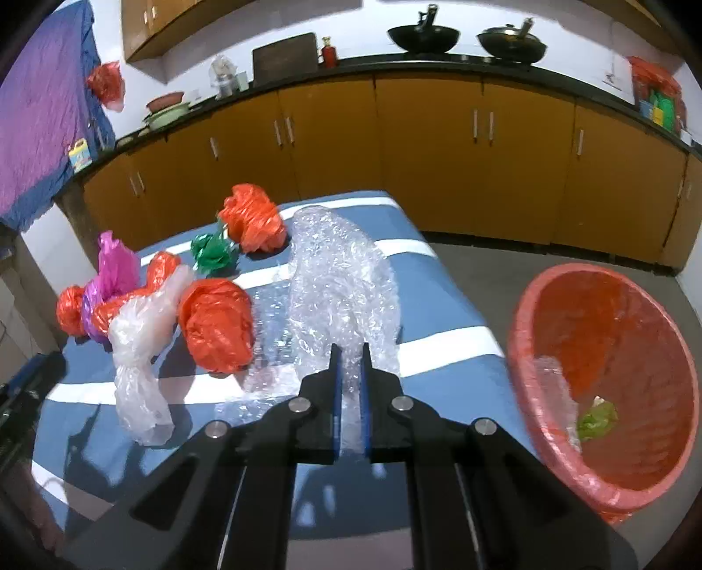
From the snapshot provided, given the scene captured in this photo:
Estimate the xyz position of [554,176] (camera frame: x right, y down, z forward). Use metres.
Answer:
(0.777, -0.415, 0.736)

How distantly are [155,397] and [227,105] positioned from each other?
1218mm

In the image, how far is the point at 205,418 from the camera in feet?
0.53

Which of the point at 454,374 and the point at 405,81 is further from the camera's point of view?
the point at 405,81

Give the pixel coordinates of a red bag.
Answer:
(583, 358)

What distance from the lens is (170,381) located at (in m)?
0.19

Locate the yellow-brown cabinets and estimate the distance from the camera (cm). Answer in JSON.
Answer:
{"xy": [439, 145], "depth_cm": 83.1}

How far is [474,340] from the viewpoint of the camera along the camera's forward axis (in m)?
0.19

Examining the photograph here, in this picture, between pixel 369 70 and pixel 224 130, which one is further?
pixel 224 130

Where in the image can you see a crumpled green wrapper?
(597, 420)

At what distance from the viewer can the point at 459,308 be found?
21.3cm

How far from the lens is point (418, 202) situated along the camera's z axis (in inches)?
39.93

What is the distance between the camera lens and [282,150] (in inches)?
39.46

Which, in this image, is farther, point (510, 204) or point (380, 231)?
point (510, 204)

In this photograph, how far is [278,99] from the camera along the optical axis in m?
0.85

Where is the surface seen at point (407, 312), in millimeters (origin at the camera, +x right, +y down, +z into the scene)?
(48, 22, 217)

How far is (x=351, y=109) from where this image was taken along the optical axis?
2.711 feet

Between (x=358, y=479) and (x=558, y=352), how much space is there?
1.122ft

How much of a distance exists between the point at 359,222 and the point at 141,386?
0.29 meters

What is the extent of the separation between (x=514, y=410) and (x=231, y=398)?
0.20 metres
